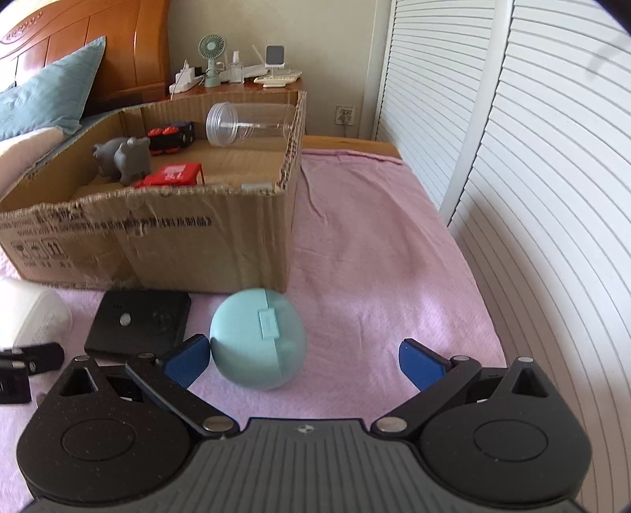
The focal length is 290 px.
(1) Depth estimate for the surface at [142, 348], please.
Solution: 14.4cm
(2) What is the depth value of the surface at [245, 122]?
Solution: 28.8cm
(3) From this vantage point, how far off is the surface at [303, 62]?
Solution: 96.7cm
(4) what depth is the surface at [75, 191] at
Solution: 23.8cm
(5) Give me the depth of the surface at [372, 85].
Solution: 102.2cm
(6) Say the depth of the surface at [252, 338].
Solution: 11.6cm
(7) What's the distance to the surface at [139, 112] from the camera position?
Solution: 29.4cm
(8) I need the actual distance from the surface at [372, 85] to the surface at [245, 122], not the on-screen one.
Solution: 101.1cm
